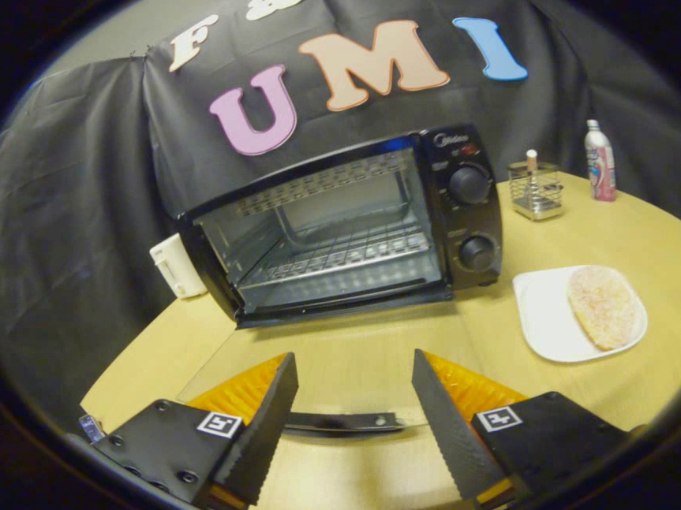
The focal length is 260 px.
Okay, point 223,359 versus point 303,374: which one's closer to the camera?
point 303,374
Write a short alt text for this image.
A gripper in front of a black toaster oven on a table, with bread on a plate nearby.
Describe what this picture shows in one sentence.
A gripper with orange-lined fingers faces a black toaster oven on a light wooden table, with a piece of bread on a white plate to the right and colorful letters on a black cloth behind.
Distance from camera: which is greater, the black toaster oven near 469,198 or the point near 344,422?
the black toaster oven
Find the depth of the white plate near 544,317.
roughly 182 millimeters
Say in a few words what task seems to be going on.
Possibly toasting bread in a toaster oven
